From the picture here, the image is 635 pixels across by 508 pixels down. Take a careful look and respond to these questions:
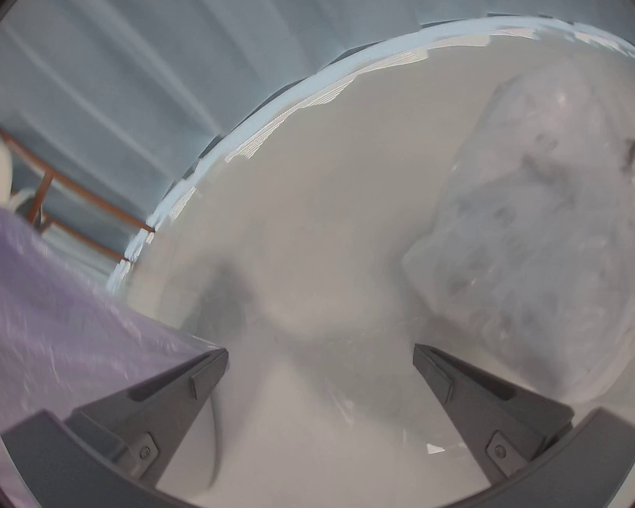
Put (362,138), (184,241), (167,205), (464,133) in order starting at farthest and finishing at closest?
(167,205), (184,241), (362,138), (464,133)

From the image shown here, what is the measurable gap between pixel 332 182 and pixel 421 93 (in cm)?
15.9

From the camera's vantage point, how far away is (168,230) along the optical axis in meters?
0.429

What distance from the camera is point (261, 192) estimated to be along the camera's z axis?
23.9 cm

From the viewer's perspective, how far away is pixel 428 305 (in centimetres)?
9.6

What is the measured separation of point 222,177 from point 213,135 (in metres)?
0.219

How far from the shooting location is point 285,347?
5.09 inches

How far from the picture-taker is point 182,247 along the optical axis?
31.5 cm

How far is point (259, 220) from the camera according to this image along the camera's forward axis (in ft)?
0.699

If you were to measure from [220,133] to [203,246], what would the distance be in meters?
0.287

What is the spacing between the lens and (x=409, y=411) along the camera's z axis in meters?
0.077

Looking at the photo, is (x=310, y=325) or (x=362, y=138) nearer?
(x=310, y=325)

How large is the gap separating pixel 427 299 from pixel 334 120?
24.8cm

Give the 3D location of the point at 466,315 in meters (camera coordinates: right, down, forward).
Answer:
(0.074, 0.031, 0.083)

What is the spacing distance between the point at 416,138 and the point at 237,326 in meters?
0.227

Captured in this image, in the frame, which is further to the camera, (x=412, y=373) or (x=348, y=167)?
(x=348, y=167)

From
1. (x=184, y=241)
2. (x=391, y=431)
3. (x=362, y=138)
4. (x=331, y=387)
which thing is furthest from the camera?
(x=184, y=241)

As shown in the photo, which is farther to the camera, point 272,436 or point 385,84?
point 385,84

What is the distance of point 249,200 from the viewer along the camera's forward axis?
0.248 m

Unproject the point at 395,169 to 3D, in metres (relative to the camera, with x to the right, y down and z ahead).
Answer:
(0.062, -0.068, 0.147)

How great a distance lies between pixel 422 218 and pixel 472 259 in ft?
0.133

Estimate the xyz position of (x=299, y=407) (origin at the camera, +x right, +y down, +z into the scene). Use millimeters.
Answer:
(-12, 95, 105)

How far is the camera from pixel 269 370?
0.418 feet
